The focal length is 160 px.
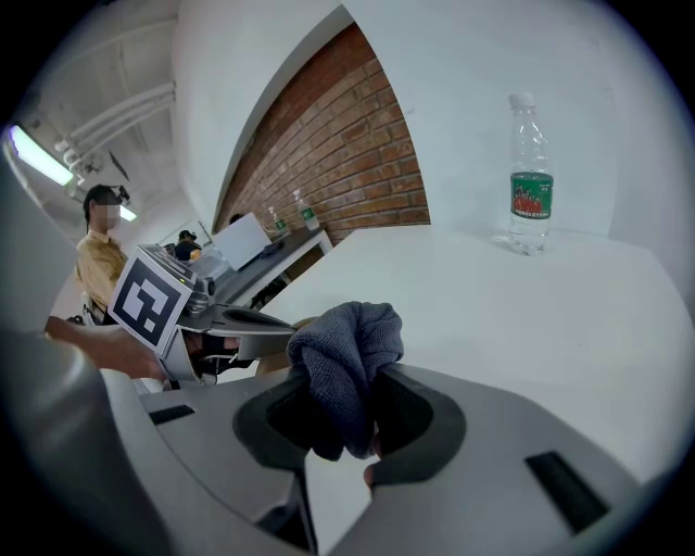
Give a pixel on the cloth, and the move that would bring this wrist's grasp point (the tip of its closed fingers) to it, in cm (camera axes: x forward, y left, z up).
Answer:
(345, 358), offset (-2.3, -0.4, 0.9)

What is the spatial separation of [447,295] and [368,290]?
0.124 m

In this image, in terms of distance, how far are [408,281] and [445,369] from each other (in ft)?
0.469

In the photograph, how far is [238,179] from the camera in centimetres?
111.3

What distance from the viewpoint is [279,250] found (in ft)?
2.724

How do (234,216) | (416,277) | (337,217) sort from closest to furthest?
1. (416,277)
2. (337,217)
3. (234,216)

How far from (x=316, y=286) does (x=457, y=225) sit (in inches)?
13.51

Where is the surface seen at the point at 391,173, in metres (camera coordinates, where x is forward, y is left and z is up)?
(0.505, -0.137, 0.365)

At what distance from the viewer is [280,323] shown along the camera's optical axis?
18.9cm

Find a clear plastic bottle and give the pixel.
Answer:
(531, 178)

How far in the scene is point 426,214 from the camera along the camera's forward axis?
1.739 feet

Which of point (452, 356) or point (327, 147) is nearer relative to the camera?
point (452, 356)

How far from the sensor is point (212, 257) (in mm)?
987

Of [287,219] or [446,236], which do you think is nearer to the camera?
[446,236]

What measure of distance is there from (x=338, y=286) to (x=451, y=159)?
1.110 ft

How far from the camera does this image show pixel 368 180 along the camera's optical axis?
0.572 meters

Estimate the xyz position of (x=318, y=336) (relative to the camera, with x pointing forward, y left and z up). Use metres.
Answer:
(0.085, 0.018, -0.032)

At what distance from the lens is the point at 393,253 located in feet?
1.092

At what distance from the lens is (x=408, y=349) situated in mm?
166
